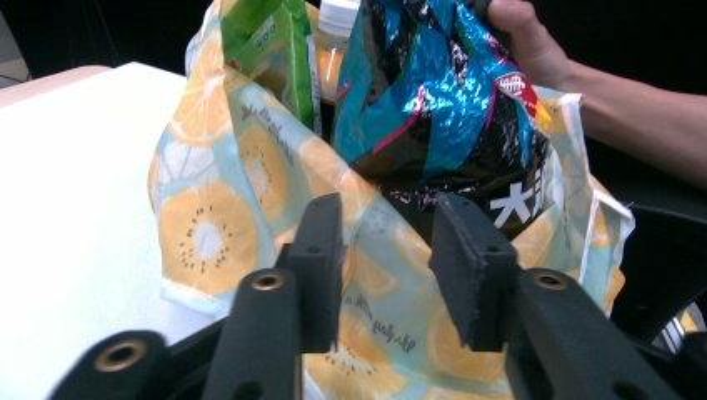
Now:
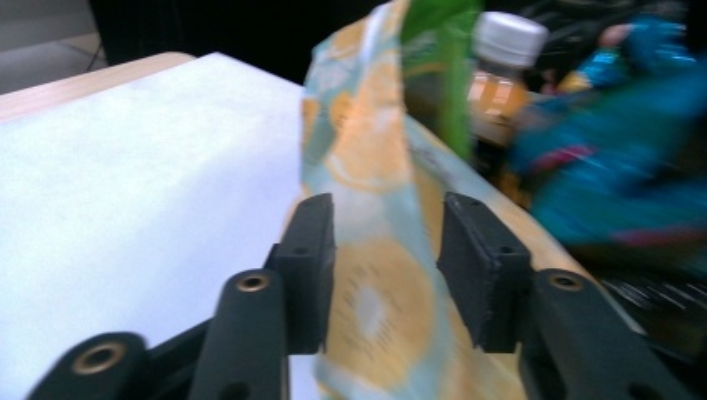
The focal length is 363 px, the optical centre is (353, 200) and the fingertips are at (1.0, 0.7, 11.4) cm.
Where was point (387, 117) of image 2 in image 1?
[215, 84]
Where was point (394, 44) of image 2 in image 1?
[218, 22]
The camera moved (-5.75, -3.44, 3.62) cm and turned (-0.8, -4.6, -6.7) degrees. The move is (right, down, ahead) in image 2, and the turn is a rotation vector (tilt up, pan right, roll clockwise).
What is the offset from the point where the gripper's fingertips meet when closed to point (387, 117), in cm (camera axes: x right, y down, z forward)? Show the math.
Match in image 1: (215, 84)
Lens distortion: small
With the camera's turn undone = (215, 84) rotated by (0.8, 4.6, 6.7) degrees = (261, 68)
Parallax in x = 261 - 387 = -126 px
Pixels from centre = 261 - 353 = -92 px
Depth = (focal length · move right - pixels from centre · move ahead) / parallax = (363 · (-5.75) - (-92) · 3.62) / (-126) = (-2087.25 - (-333.04)) / (-126) = -1754.21 / (-126) = 13.9 cm
Right of the camera = (x - centre x) · depth / focal length = (387 - 353) · 13.9 / 363 = 1.3 cm
Down from the camera = (y - centre y) · depth / focal length = (117 - 200) · 13.9 / 363 = -3.2 cm
Offset = (right, down, depth) - fingertips = (1.3, -3.2, 13.9) - (1.0, 0.7, 11.4) = (0.3, -3.9, 2.5) cm
Is that point where the fingertips would close? no
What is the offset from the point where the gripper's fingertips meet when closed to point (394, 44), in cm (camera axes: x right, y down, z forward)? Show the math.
Match in image 1: (218, 22)
Lens distortion: small
With the camera's turn undone = (218, 22) rotated by (0.8, 4.6, 6.7) degrees = (271, 7)
Parallax in x = 271 - 394 = -123 px
Pixels from centre = 271 - 353 = -82 px
Depth = (focal length · move right - pixels from centre · move ahead) / parallax = (363 · (-5.75) - (-82) · 3.62) / (-123) = (-2087.25 - (-296.84)) / (-123) = -1790.41 / (-123) = 14.6 cm
Right of the camera = (x - centre x) · depth / focal length = (394 - 353) · 14.6 / 363 = 1.6 cm
Down from the camera = (y - centre y) · depth / focal length = (44 - 200) · 14.6 / 363 = -6.3 cm
Offset = (right, down, depth) - fingertips = (1.6, -6.3, 14.6) - (1.0, 0.7, 11.4) = (0.6, -7.0, 3.2) cm
Is that point where the fingertips would close? no
